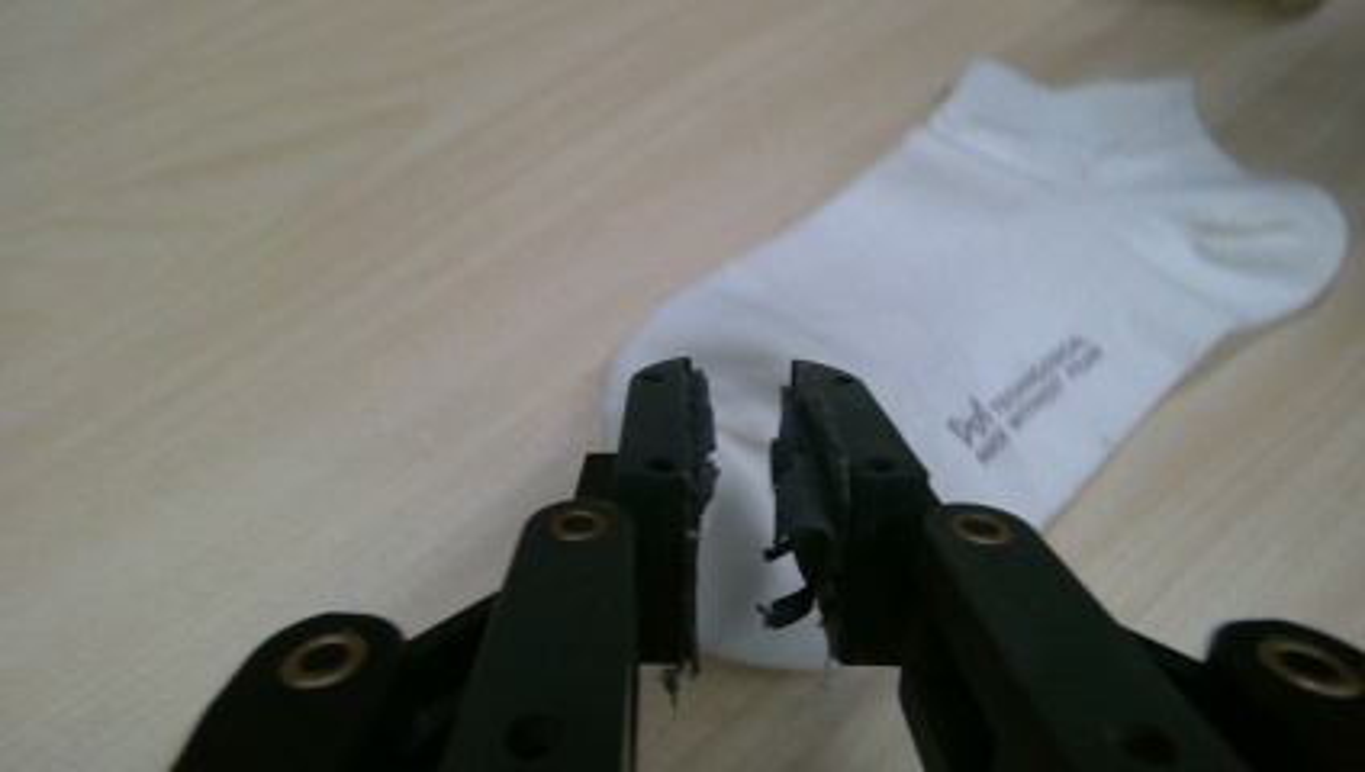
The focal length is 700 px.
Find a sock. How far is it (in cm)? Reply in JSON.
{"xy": [1025, 271], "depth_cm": 15.8}
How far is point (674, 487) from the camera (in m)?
0.07
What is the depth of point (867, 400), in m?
0.09
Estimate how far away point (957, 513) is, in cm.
7.4
